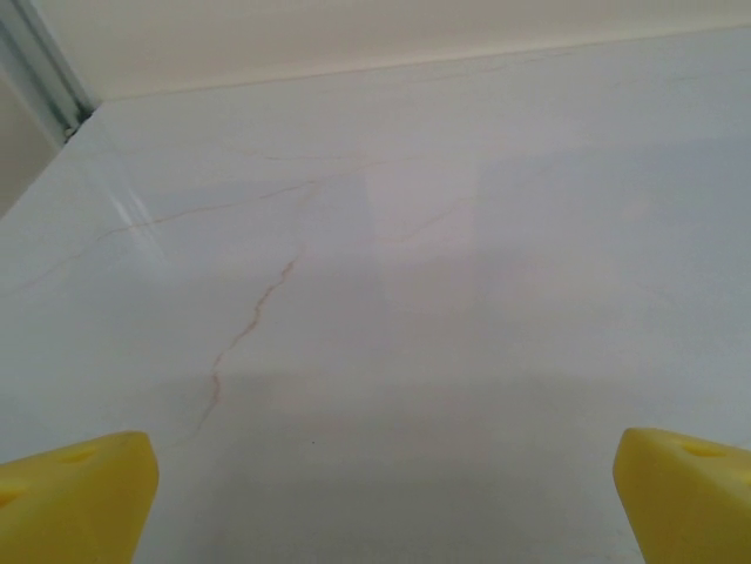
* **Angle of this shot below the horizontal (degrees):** 47
